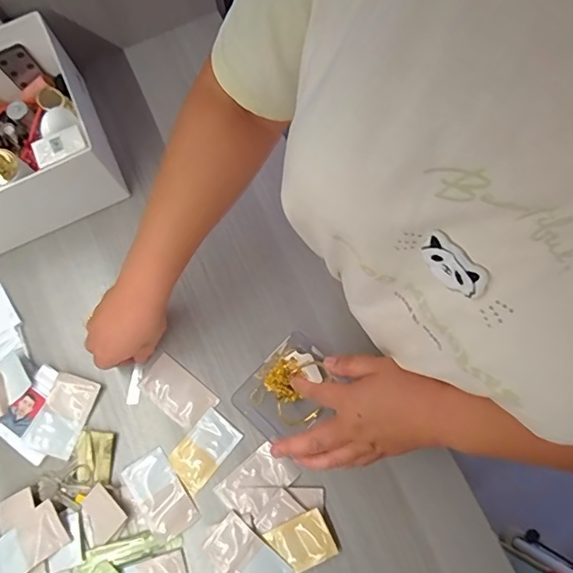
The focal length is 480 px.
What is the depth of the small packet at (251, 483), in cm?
51.2
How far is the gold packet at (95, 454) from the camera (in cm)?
52.4
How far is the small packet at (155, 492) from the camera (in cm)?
51.6
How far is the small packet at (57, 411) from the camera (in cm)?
53.5
